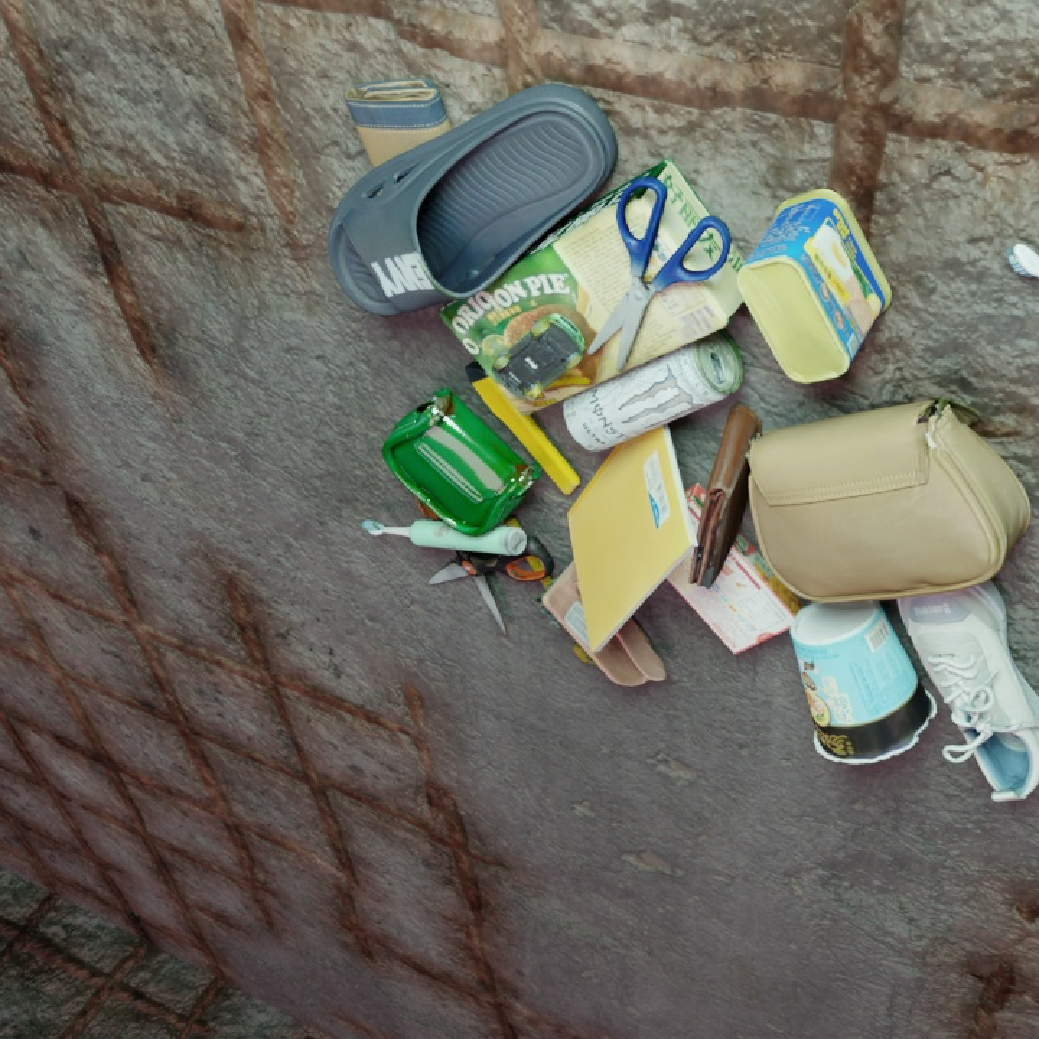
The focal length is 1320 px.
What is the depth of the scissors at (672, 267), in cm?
91.9
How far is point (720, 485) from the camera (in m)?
1.041
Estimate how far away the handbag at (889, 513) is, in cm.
98.7
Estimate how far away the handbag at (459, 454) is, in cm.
119.8
